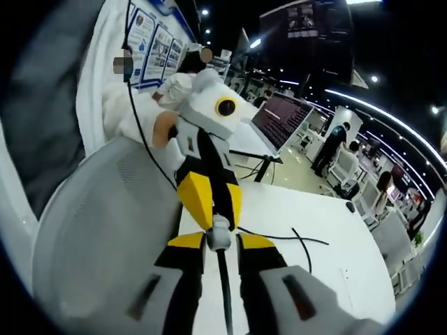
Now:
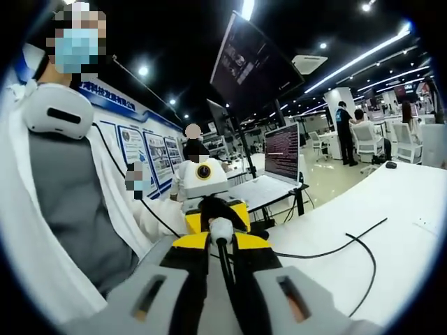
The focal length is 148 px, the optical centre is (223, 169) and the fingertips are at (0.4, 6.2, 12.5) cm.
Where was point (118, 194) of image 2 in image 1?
[101, 62]
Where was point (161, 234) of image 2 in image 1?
[119, 133]
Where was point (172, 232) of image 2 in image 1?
[142, 139]
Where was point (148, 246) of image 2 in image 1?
[101, 142]
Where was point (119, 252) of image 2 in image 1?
[66, 138]
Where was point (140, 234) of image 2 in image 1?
[100, 123]
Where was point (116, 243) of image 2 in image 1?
[67, 124]
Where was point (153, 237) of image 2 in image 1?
[108, 132]
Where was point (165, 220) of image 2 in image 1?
[141, 120]
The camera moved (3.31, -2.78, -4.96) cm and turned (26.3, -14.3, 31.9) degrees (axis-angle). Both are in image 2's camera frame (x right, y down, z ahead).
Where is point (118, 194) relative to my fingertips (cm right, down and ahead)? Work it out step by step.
In image 1: (101, 62)
Lens distortion: too large to triangulate
Estimated depth: about 24.6 cm
Right of the camera: about -21.8 cm
Down from the camera: about 5.3 cm
Offset = (right, down, depth) - fingertips = (-21.8, 5.3, 24.6) - (0.4, 6.2, 12.5) = (-22.2, -0.9, 12.1) cm
Would closing now pinch that exact spot? no
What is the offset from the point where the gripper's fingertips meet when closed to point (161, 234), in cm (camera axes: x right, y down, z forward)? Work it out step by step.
In image 1: (119, 133)
Lens distortion: too large to triangulate
Estimated depth: about 29.7 cm
Right of the camera: about -14.3 cm
Down from the camera: about 15.3 cm
Offset = (right, down, depth) - fingertips = (-14.3, 15.3, 29.7) - (0.4, 6.2, 12.5) = (-14.7, 9.1, 17.2) cm
Would closing now pinch that exact spot? no
